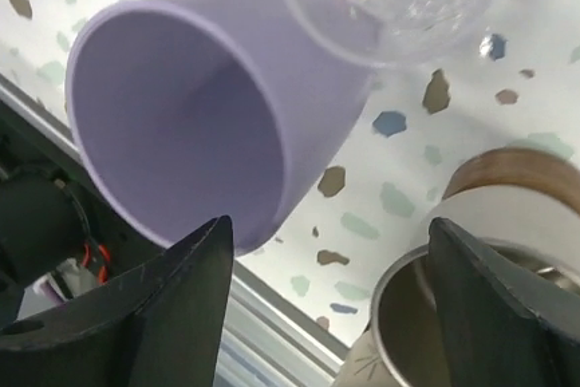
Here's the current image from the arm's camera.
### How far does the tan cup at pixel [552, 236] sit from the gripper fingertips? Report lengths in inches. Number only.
2.7

